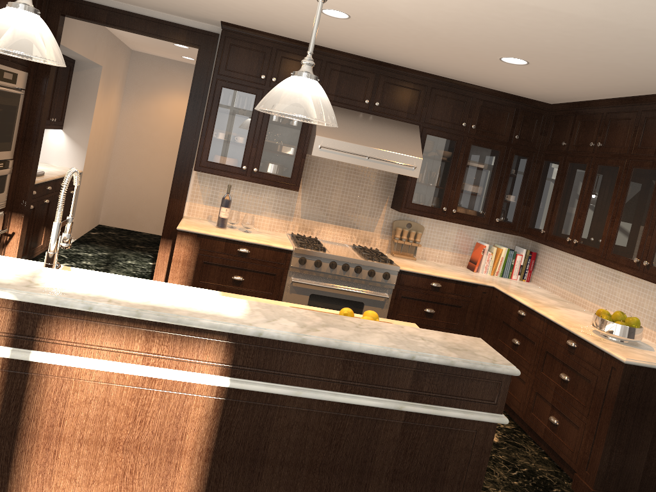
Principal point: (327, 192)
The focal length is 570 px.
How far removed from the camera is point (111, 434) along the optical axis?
1845mm

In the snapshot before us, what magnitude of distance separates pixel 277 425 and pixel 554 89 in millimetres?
3620

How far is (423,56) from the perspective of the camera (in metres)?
4.34

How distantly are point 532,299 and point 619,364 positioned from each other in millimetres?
1241

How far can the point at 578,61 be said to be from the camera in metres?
3.51

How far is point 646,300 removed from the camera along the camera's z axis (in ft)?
13.2

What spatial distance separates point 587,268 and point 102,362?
4.12 metres

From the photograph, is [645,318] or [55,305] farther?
[645,318]

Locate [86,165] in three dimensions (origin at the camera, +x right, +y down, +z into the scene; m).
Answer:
(-2.93, -0.33, 6.88)

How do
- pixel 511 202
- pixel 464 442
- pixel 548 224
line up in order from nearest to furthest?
pixel 464 442, pixel 548 224, pixel 511 202

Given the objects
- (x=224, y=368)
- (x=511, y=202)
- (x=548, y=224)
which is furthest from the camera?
(x=511, y=202)

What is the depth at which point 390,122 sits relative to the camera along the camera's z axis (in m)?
4.94

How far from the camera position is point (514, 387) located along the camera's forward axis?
4.39 m

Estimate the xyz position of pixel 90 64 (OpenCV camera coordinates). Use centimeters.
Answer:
(-279, -151, 665)

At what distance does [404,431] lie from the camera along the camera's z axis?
2.02 metres

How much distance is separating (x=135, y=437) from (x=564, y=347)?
9.97ft

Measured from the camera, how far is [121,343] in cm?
182

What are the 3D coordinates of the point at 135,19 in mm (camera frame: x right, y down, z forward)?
(-1639, -1473, 4817)

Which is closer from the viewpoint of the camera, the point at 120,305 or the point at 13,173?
the point at 120,305

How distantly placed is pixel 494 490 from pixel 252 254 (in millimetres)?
2383

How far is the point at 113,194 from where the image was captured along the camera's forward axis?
832 cm

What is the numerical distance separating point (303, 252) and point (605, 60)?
2545 mm

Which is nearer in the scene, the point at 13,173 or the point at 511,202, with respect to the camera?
the point at 13,173
